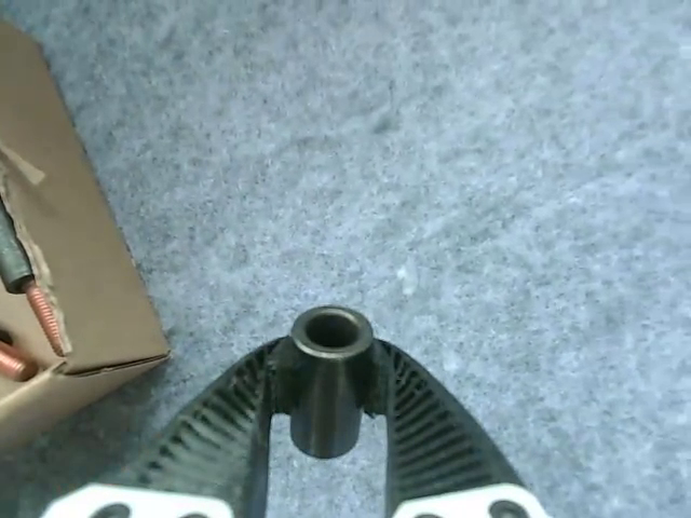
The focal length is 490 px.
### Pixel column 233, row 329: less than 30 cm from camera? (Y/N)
Y

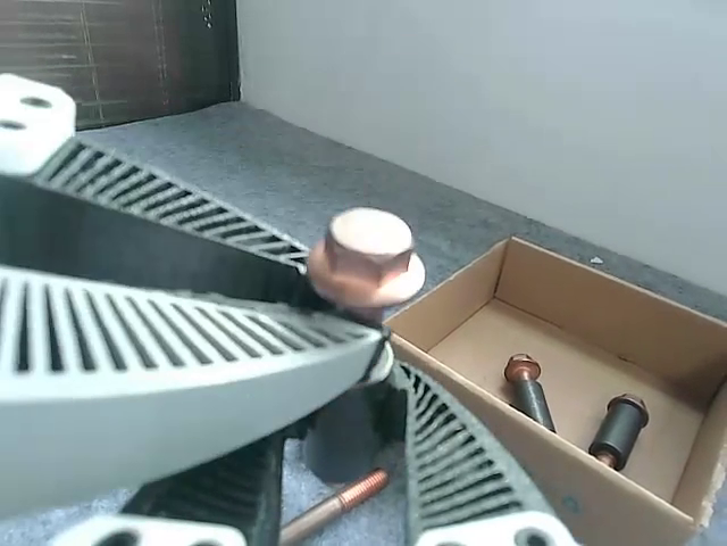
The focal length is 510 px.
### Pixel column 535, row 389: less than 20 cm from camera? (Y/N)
N

